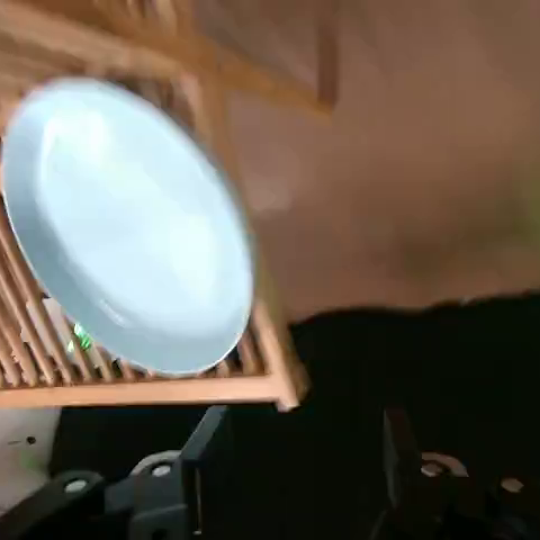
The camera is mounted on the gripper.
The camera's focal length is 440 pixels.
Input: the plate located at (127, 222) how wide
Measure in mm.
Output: 174mm
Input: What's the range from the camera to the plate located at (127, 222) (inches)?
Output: 10.5in
